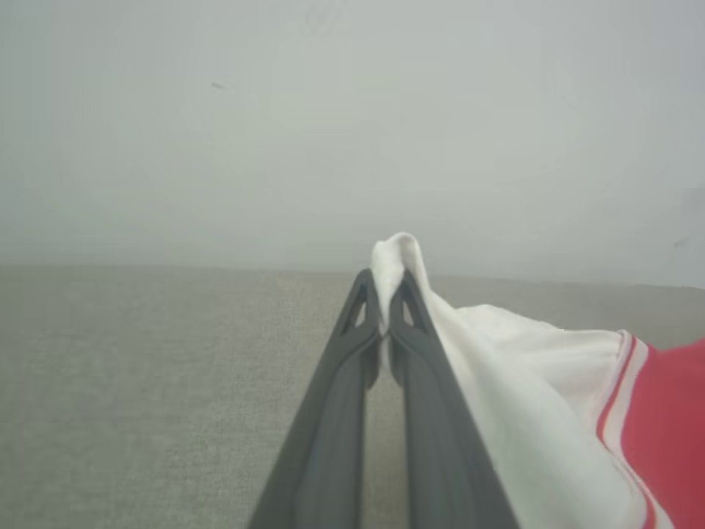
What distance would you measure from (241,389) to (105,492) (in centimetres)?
8.6

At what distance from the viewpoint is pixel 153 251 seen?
539 mm

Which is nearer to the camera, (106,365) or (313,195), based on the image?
(106,365)

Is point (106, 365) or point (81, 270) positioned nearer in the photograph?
point (106, 365)

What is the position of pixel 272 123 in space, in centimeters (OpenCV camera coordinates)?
(-10.2, -18.2, 47.1)

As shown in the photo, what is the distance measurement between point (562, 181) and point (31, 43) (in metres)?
0.720

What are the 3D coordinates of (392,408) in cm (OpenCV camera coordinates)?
(2.6, 9.3, 23.5)

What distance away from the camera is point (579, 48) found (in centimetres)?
45.1

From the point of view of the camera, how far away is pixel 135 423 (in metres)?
0.229

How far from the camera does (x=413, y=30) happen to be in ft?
1.409

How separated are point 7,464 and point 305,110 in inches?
16.59

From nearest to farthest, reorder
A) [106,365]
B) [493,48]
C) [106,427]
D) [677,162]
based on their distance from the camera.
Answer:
1. [106,427]
2. [106,365]
3. [493,48]
4. [677,162]

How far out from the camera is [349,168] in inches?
20.03

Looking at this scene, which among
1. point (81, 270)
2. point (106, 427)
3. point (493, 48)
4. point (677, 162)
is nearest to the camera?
point (106, 427)

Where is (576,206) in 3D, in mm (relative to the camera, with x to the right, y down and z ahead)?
(389, -101, 580)

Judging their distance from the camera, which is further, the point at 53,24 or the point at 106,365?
the point at 53,24

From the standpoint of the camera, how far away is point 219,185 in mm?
505

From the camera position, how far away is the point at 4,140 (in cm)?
45.6

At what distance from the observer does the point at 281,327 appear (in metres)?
0.319

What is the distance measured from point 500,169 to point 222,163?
40.0 centimetres

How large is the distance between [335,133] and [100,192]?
31.3 centimetres

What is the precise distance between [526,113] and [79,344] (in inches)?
22.45

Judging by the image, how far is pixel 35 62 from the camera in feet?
1.373
